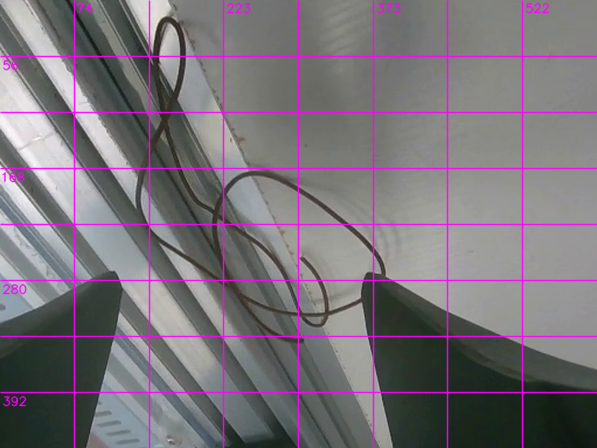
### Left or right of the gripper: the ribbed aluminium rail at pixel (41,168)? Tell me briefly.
left

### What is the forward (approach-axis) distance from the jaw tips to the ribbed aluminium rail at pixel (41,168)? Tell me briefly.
Still 5.0 centimetres.

